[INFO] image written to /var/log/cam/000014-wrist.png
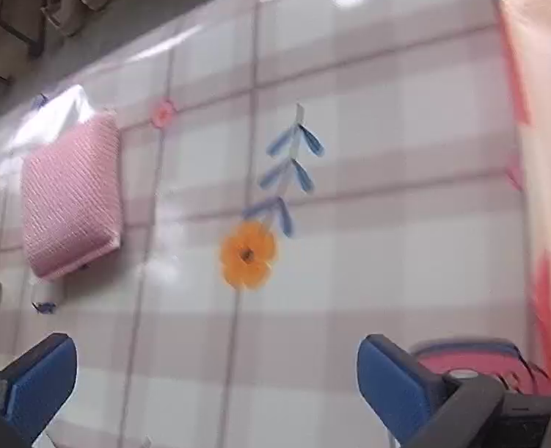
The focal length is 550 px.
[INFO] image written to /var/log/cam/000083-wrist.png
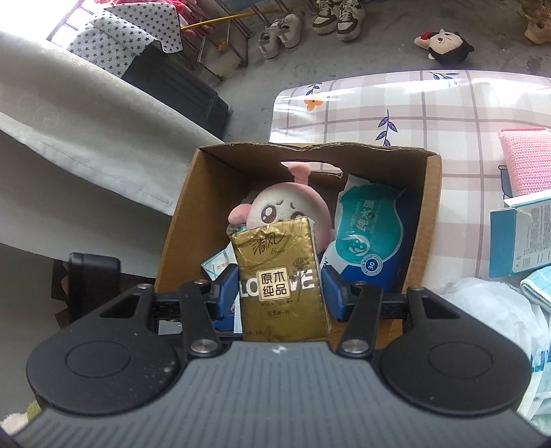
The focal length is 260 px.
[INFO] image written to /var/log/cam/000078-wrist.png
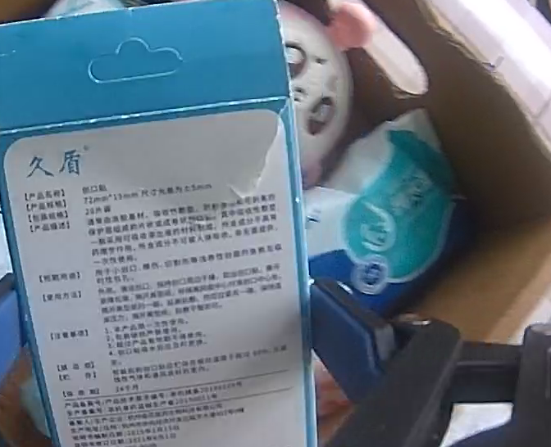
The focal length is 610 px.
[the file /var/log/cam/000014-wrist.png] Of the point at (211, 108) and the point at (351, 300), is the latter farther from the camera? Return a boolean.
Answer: false
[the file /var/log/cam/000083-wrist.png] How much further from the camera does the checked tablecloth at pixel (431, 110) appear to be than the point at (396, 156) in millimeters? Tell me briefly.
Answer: Around 82 millimetres, I think.
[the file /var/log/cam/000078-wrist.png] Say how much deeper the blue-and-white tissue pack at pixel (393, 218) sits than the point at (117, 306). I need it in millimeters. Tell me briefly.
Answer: 190 millimetres, approximately.
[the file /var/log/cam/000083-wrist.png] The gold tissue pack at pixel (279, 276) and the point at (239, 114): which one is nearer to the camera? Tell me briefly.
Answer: The gold tissue pack at pixel (279, 276) is in front.
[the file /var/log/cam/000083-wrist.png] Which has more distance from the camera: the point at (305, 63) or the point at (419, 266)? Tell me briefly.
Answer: The point at (305, 63) is the farther one.
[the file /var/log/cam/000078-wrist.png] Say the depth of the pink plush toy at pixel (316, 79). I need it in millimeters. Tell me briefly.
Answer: It's about 294 millimetres away.
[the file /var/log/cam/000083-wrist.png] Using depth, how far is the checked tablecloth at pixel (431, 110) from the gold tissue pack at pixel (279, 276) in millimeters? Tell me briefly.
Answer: Just about 304 millimetres.
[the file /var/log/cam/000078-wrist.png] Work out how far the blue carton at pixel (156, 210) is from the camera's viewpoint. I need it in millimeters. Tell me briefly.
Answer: Roughly 123 millimetres from the viewpoint.
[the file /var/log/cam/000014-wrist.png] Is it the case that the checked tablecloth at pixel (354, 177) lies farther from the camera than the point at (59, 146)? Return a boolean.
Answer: false
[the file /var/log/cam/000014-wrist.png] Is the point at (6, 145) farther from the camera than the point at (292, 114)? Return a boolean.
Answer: true
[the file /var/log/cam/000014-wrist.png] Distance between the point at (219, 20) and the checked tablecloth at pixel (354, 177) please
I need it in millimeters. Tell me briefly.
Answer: My estimate is 166 millimetres.
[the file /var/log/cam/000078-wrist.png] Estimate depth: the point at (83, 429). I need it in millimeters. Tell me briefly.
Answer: Depth: 129 millimetres.
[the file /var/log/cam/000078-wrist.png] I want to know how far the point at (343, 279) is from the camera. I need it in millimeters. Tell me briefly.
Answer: It's about 311 millimetres away.
